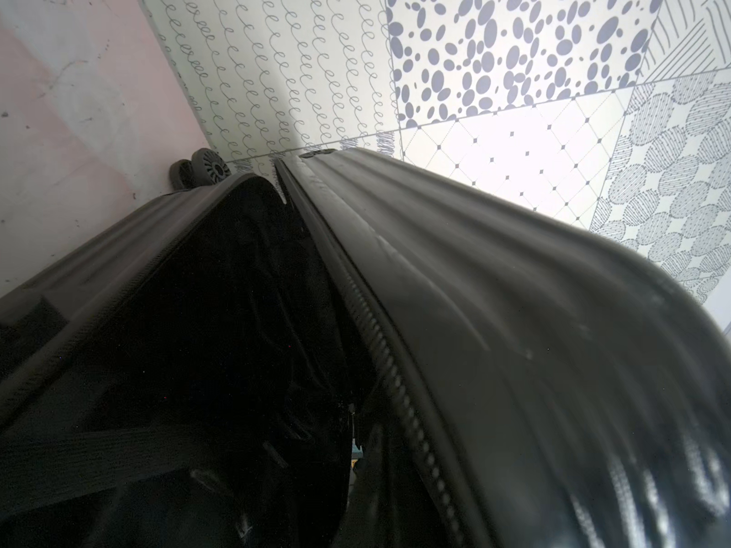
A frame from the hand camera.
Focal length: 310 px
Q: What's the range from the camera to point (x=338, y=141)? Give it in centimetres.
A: 47 centimetres
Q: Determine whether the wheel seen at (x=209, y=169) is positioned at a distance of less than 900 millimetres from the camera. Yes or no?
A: Yes
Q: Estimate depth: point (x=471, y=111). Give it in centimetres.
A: 43 centimetres
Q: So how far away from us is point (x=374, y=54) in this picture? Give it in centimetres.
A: 39 centimetres
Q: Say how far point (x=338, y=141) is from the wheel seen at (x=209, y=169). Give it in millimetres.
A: 188 millimetres
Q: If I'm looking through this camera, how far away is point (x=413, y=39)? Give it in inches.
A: 15 inches
